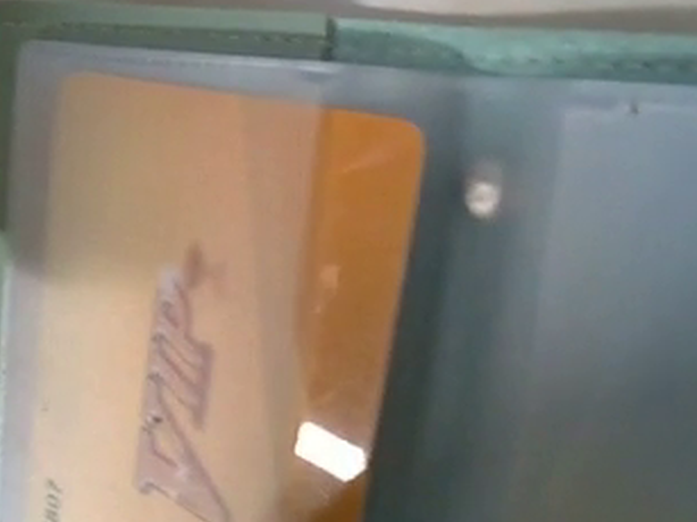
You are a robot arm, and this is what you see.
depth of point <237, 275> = 10cm.
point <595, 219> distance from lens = 9cm.
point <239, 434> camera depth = 10cm.
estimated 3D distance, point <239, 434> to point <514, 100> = 5cm.
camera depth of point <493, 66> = 10cm.
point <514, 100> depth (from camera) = 9cm.
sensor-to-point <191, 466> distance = 11cm.
